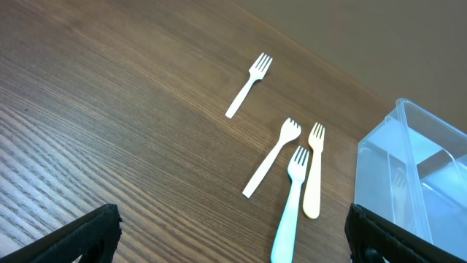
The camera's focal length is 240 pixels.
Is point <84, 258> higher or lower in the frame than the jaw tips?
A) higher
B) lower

B)

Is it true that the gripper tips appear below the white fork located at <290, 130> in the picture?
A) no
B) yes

B)

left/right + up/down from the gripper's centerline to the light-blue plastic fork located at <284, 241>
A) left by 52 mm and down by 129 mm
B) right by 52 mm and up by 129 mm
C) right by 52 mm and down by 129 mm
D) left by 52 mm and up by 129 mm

C)

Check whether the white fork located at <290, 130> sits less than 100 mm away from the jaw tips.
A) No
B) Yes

A)

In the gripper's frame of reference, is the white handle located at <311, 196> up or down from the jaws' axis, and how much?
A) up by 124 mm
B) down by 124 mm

B)

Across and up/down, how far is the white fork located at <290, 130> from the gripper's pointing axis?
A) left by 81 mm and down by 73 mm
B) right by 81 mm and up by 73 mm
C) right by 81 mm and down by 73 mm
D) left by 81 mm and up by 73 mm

C)

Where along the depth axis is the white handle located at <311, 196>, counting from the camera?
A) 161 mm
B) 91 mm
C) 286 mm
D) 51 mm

C)

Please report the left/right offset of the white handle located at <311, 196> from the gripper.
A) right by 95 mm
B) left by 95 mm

A)

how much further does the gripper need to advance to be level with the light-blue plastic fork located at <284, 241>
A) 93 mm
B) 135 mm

A)

